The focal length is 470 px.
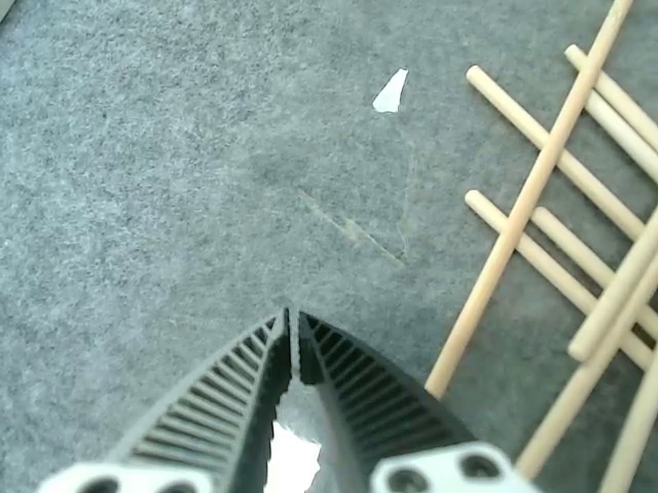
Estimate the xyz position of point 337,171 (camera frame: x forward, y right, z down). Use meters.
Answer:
(0.147, 0.006, -0.022)

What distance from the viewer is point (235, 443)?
0.269ft

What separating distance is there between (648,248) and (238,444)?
0.12 meters

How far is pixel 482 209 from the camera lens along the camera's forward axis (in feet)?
0.45

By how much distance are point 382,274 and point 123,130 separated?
0.321 feet

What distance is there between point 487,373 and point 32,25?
0.19m

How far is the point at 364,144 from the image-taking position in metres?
0.15

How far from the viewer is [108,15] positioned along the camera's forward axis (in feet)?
0.54

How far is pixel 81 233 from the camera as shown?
0.501ft

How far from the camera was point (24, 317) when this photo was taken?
0.15 m

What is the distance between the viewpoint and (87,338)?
0.481 feet

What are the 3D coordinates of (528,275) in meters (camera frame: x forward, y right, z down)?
(0.136, 0.061, 0.010)

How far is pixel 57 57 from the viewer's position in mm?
163

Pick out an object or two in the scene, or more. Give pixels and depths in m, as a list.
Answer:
- scrap [391, 91]: 0.148 m

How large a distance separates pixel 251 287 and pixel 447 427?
7.7 centimetres
